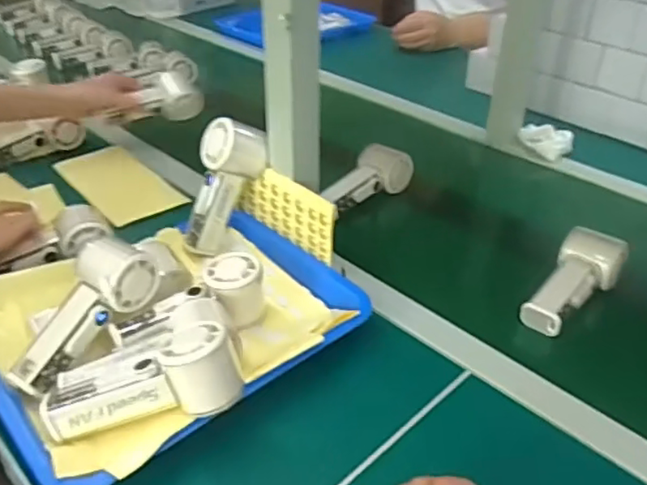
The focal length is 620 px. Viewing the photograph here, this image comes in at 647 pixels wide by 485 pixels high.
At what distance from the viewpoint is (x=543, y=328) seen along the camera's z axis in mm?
636

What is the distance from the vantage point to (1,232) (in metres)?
0.659

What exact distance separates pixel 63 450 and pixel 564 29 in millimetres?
947

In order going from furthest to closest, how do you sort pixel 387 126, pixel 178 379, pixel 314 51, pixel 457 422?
pixel 387 126 → pixel 314 51 → pixel 457 422 → pixel 178 379

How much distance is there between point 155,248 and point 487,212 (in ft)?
2.439

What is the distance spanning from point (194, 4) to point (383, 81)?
559mm

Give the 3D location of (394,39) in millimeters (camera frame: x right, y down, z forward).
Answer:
(160, -458, 1402)

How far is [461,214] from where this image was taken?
3.525 ft

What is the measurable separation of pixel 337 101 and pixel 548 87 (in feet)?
1.311

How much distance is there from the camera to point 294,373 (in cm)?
58.6

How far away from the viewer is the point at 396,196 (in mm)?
893

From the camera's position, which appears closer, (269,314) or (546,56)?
(269,314)

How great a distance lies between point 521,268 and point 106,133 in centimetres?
77.3

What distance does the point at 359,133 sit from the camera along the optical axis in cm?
126.5

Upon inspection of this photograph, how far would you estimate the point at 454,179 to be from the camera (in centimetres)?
121.7

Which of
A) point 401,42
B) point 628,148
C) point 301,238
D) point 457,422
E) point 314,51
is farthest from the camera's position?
point 401,42

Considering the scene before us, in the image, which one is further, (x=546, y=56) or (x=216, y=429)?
(x=546, y=56)

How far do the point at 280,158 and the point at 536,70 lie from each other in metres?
0.612

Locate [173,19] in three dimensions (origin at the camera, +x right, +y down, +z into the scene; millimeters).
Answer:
(-362, -539, 1507)

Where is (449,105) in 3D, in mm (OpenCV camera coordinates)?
(293, -319, 1444)

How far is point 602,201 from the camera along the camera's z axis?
3.463ft

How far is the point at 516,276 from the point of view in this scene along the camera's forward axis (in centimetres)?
118.2

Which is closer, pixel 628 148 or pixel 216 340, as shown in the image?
pixel 216 340
